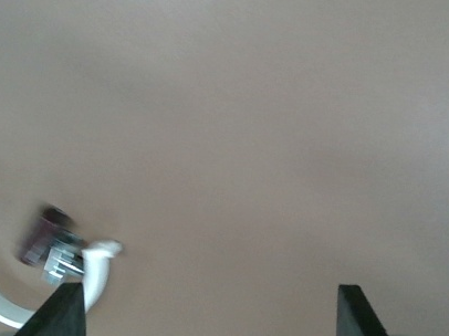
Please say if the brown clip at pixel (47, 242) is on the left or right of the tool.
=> left
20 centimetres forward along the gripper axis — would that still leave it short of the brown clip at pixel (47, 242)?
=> yes
